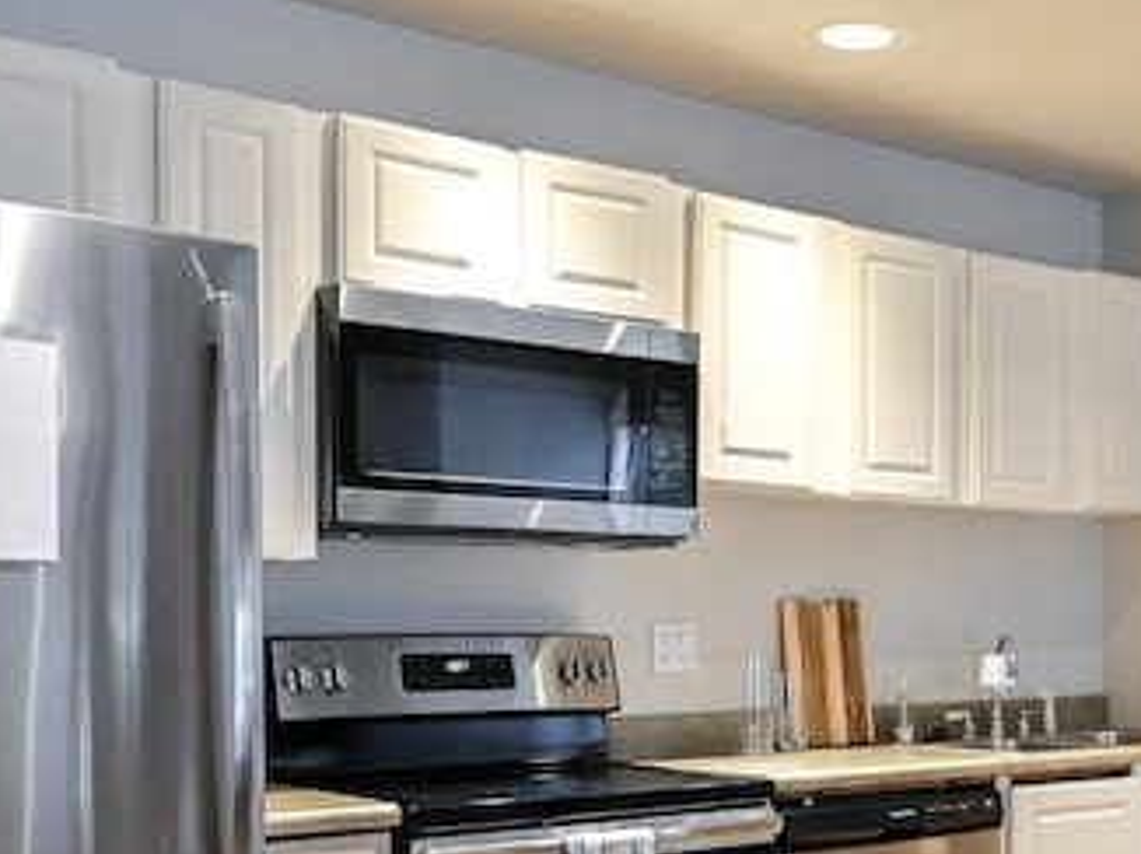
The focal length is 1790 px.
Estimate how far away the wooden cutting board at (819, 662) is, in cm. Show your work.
Opposite edges: (814, 595), (828, 748)
Physical size ~ 35.7 cm
Apparent size = sqrt((828 - 814)**2 + (748 - 595)**2) = 154 px
Depth = focal length * physical size / apparent size = 1790 * 35.7 / 154 = 415.0 cm
